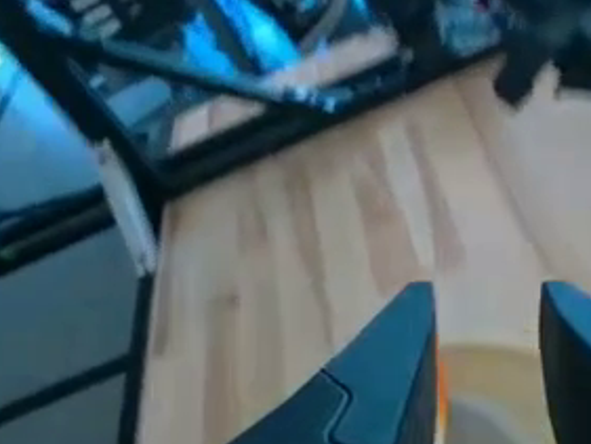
Question: Please report the distance between the lens and point column 348, row 421.
Answer: Looks like 65 mm.

Question: From where this photo was taken, how far away is point column 129, row 66?
Answer: I'd estimate 745 mm.

Question: Which is farther from the spot the photo was taken from, point column 223, row 129 or point column 440, row 196?
Answer: I think point column 223, row 129.

Question: what is distance of point column 83, row 62 to the camera
Answer: I'd say 783 mm.

